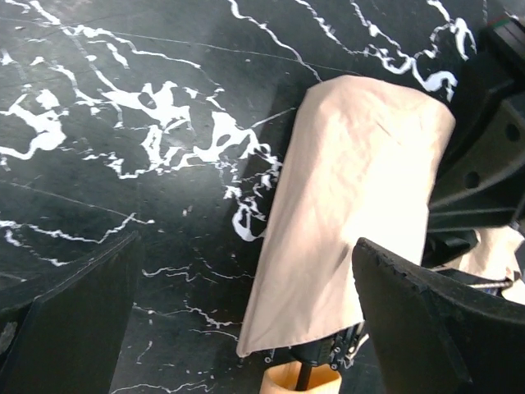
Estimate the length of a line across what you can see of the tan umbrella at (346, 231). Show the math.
Actual size: about 14.5 cm
Edge pixels: (314, 365), (383, 81)
Size in pixels = sqrt((383 - 314)^2 + (365 - 81)^2) = 292 px
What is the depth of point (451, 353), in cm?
7.6
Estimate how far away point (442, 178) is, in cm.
18.0
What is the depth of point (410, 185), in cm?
16.2
